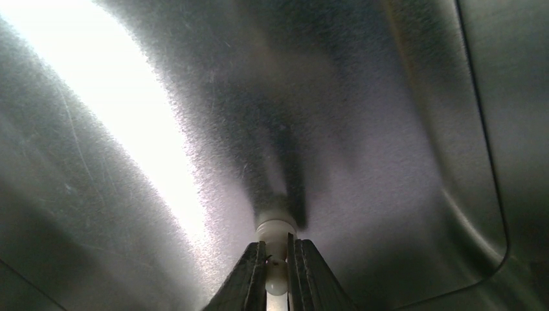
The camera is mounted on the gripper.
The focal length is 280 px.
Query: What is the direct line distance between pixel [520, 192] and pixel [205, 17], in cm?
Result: About 12.1 centimetres.
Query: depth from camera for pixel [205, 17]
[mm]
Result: About 75 millimetres.
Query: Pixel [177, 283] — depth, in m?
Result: About 0.122 metres.
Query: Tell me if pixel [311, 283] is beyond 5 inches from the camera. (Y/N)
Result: N.
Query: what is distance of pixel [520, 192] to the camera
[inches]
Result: About 3.9 inches.
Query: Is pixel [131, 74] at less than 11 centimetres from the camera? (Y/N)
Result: Y.
